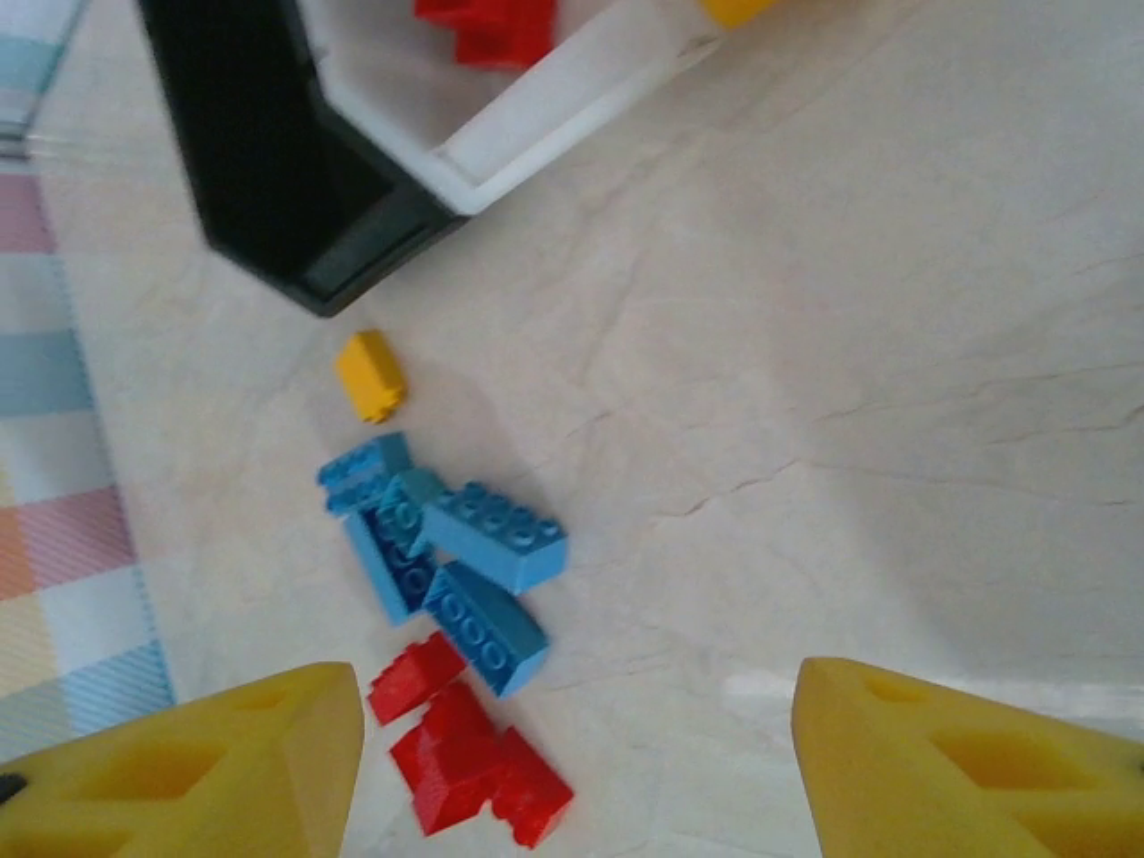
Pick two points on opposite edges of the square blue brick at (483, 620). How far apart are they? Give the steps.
Actual span: about 6.8 cm
Endpoints: (440, 569), (531, 676)
Apparent span = sqrt((531 - 440)^2 + (676 - 569)^2) = 140 px
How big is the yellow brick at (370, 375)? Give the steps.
Actual span: about 4.4 cm
Endpoints: (352, 338), (389, 413)
Apparent span = sqrt((389 - 352)^2 + (413 - 338)^2) = 84 px
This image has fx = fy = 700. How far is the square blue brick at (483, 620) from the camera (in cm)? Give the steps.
Distance from the camera = focal length * actual span / apparent span = 700 * 6.8 / 140 = 34.0 cm
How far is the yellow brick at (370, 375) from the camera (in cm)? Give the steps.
Distance from the camera = focal length * actual span / apparent span = 700 * 4.4 / 84 = 36.7 cm
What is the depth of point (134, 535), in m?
0.698
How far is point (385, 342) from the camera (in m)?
0.378
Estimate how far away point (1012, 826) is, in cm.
5.4
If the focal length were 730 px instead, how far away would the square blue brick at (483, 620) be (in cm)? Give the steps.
Distance from the camera = focal length * actual span / apparent span = 730 * 6.8 / 140 = 35.5 cm
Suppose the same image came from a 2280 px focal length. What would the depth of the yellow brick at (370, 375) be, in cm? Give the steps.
Distance from the camera = focal length * actual span / apparent span = 2280 * 4.4 / 84 = 119.4 cm
